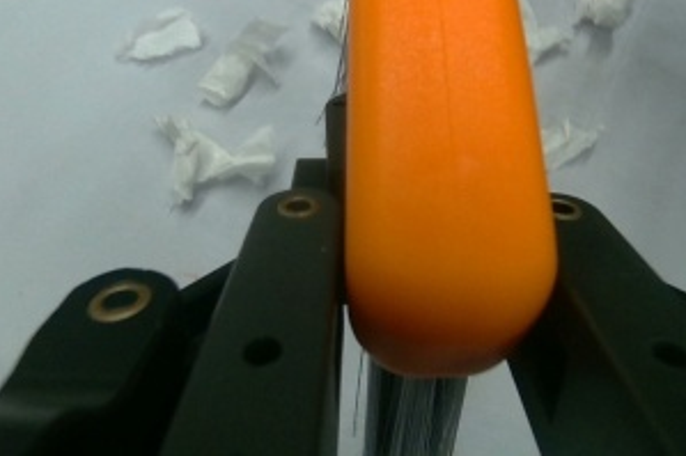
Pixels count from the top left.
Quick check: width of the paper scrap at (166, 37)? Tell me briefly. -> My estimate is 3.7 cm.
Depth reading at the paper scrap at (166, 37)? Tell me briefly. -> About 26.1 cm from the camera.
